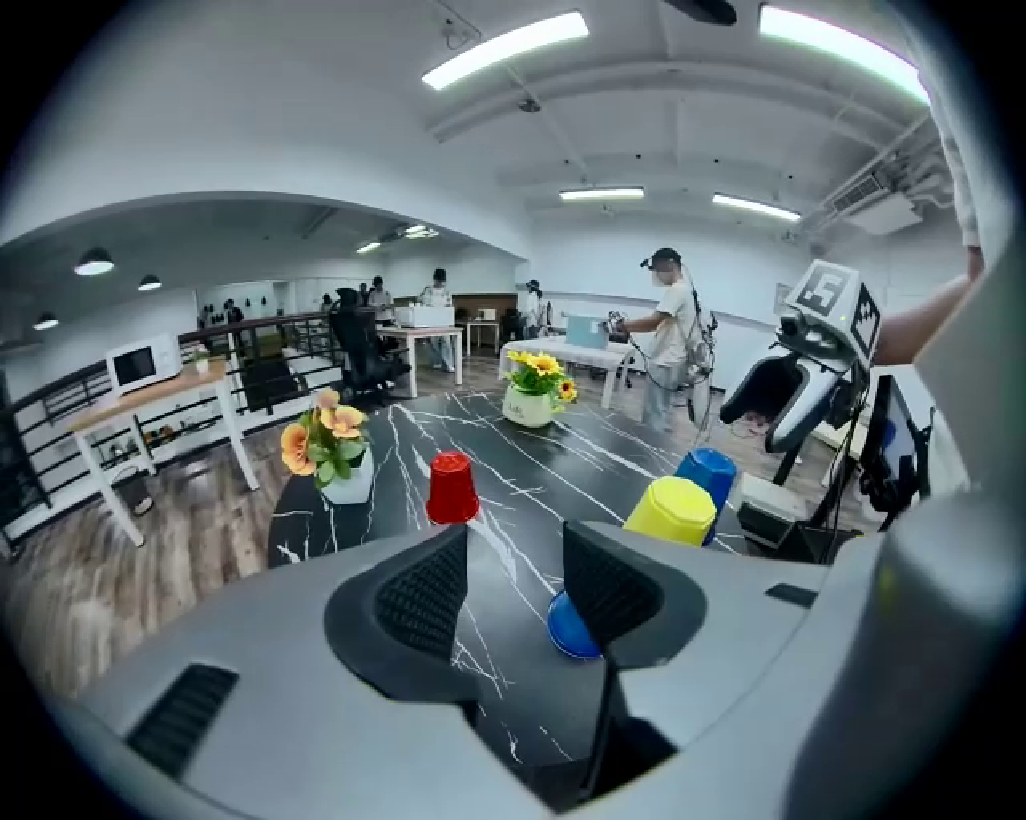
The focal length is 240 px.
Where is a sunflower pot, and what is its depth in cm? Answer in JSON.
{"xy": [529, 410], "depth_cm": 56.2}
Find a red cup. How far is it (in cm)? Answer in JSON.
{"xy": [454, 502], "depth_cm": 28.7}
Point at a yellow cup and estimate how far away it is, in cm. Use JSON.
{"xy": [675, 508], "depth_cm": 13.0}
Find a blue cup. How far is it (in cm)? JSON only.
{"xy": [707, 468], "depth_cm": 17.2}
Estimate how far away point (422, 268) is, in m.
5.342
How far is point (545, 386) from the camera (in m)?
0.539
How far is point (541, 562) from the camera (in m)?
0.252
